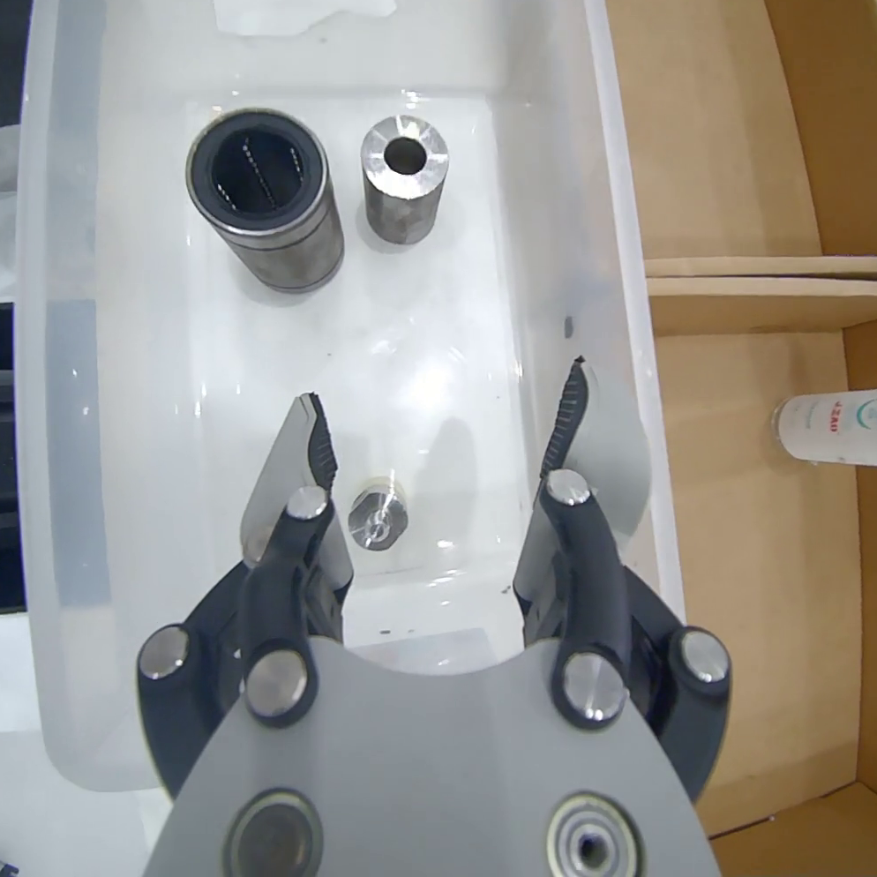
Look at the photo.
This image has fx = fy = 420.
(1) Please report the distance between the lens and the plain metal sleeve at pixel column 401, row 179.
A. 17.9 cm B. 38.5 cm
Solution: A. 17.9 cm
(2) teleop here, will the small metal nut at pixel column 379, row 525 fit between the pads at 4.5 cm open?
A. No B. Yes
Solution: B. Yes
(3) which is deeper the small metal nut at pixel column 379, row 525 or the black-lined bearing at pixel column 266, row 197
A. the black-lined bearing B. the small metal nut
Solution: B. the small metal nut
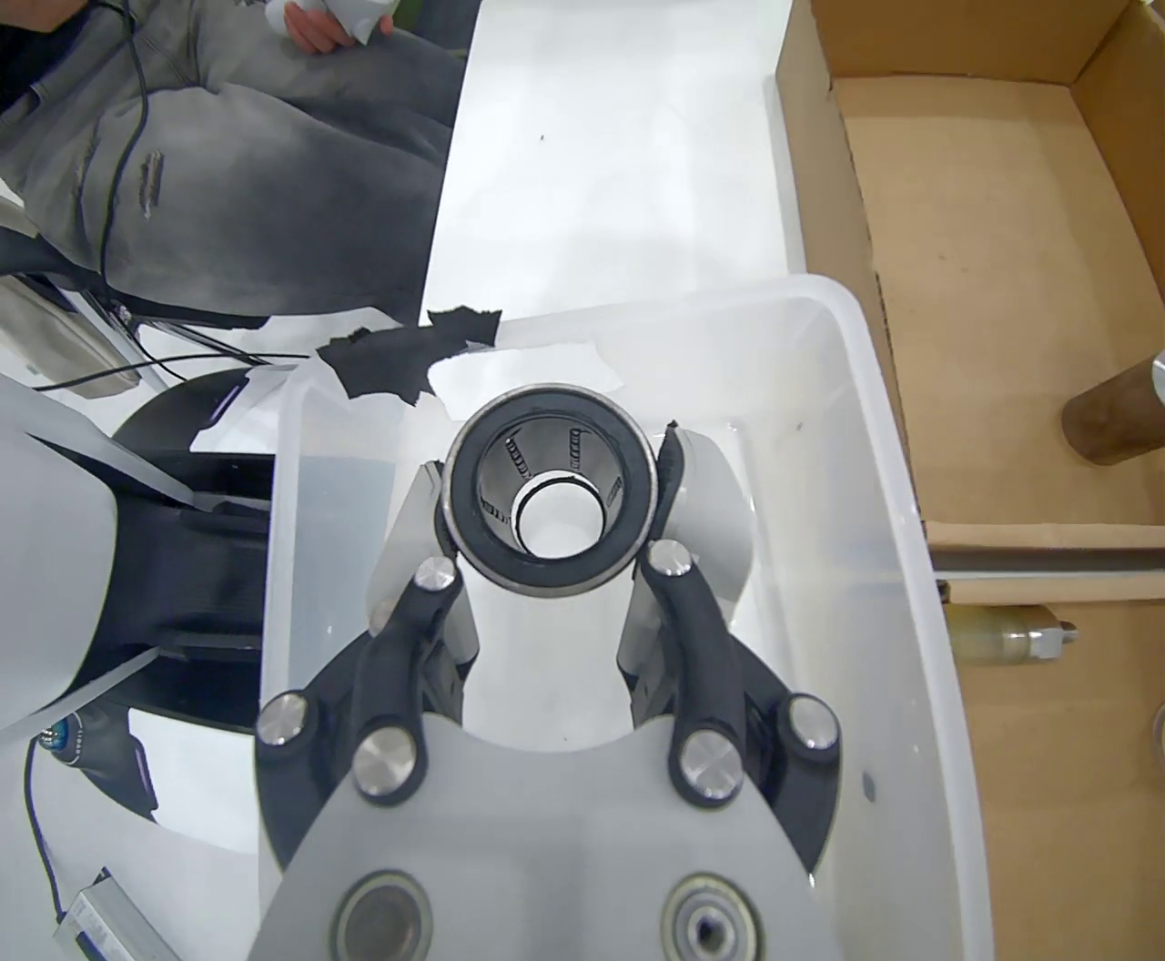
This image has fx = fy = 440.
(4) Please report the distance between the lens and the cylindrical metal bearing at pixel column 546, row 406.
A. 16.0 cm B. 10.8 cm C. 5.0 cm D. 7.3 cm
Solution: B. 10.8 cm
(5) teleop here, will the cylindrical metal bearing at pixel column 546, row 406 fit between the pads at 3 cm open?
A. No B. Yes
Solution: A. No
